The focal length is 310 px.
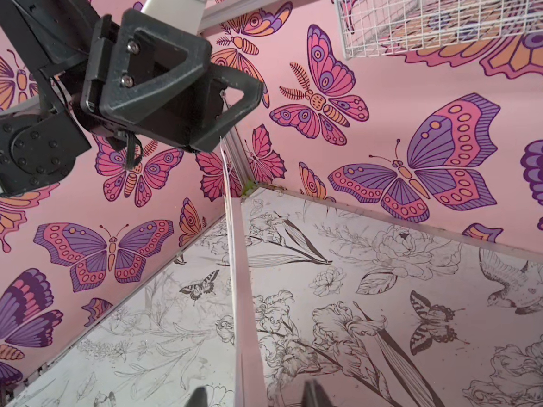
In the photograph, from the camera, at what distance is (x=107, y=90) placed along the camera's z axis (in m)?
0.209

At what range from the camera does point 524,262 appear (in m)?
0.453

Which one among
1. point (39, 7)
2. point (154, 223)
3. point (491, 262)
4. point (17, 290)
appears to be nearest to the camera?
point (39, 7)

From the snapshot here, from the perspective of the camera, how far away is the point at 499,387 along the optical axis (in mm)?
343

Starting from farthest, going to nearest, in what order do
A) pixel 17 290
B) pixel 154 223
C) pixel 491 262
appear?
pixel 154 223 → pixel 17 290 → pixel 491 262

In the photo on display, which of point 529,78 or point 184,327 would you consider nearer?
point 529,78

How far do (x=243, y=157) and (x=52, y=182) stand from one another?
643mm

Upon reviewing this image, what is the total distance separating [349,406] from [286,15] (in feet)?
1.874

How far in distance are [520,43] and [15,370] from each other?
3.271 feet

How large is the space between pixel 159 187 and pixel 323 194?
400 mm

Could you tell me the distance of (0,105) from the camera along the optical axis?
1.781 ft

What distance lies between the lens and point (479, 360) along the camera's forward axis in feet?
1.215

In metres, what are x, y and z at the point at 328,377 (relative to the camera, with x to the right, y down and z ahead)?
(0.075, 0.217, 0.405)

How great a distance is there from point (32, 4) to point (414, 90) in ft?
1.515

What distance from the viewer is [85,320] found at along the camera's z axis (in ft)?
2.300

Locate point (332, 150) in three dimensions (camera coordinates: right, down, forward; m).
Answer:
(0.123, -0.100, 0.658)

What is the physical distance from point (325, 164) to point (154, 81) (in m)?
0.533

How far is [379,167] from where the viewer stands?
0.598 metres

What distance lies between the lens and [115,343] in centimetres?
57.6

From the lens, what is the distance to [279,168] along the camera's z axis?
824 millimetres

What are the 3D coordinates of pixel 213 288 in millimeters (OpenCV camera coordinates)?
(-118, 161, 611)

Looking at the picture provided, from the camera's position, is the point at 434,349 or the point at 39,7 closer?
the point at 39,7

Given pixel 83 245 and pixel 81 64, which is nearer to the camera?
pixel 81 64
